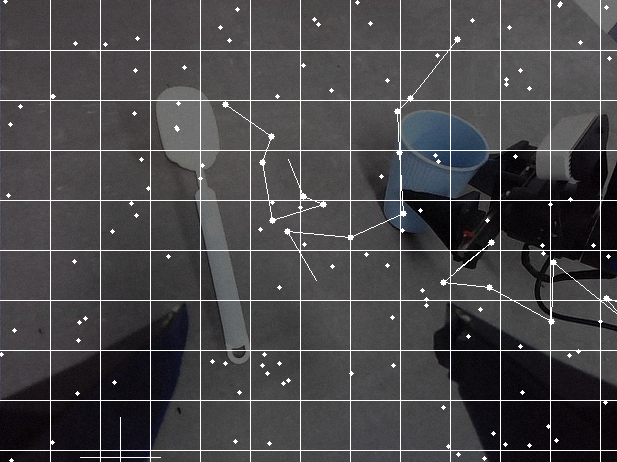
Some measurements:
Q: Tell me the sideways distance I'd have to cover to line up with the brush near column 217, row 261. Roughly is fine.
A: Left 9 centimetres.
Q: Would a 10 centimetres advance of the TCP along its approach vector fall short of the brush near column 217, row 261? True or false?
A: True.
